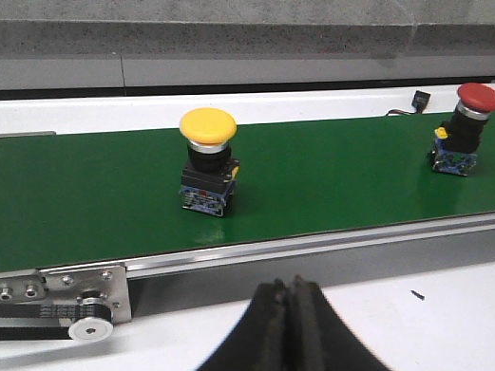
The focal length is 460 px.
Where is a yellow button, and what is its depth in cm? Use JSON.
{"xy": [204, 125], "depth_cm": 31.7}
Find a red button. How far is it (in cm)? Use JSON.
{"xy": [479, 97], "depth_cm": 38.1}
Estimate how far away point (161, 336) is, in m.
0.356
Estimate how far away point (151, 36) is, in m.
0.537
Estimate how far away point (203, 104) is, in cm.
59.2
